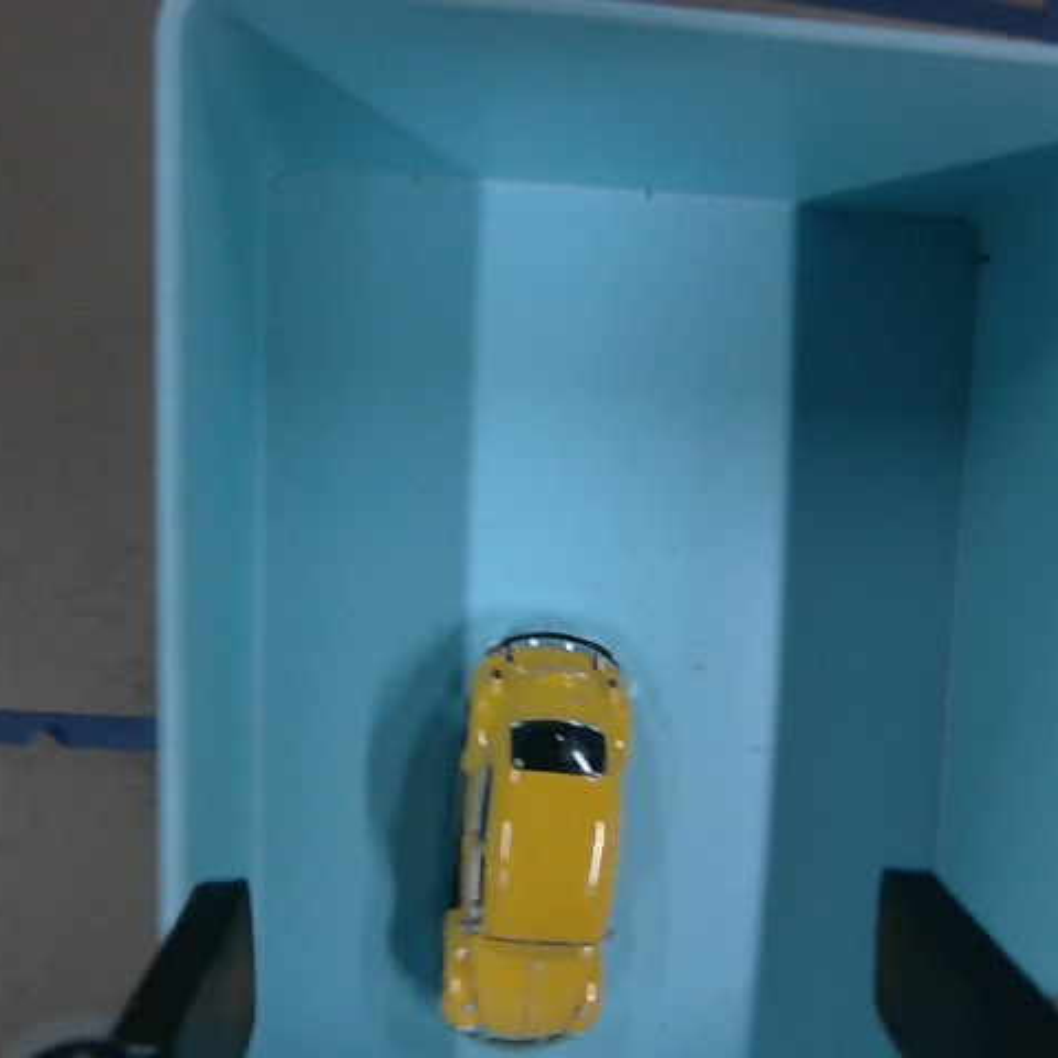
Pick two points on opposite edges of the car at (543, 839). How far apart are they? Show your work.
True size ≈ 4.3 cm
Opposite edges: (462, 831), (620, 847)
Size in the image = sqrt((620 - 462)^2 + (847 - 831)^2) = 159 px
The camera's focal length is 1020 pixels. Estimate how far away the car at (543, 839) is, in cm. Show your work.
Depth = focal length * true size / size in the image = 1020 * 4.3 / 159 = 27.6 cm
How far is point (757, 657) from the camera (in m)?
0.319
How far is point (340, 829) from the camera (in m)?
0.303
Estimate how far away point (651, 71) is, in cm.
22.7
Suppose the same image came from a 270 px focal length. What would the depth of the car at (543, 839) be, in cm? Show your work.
Depth = focal length * true size / size in the image = 270 * 4.3 / 159 = 7.3 cm
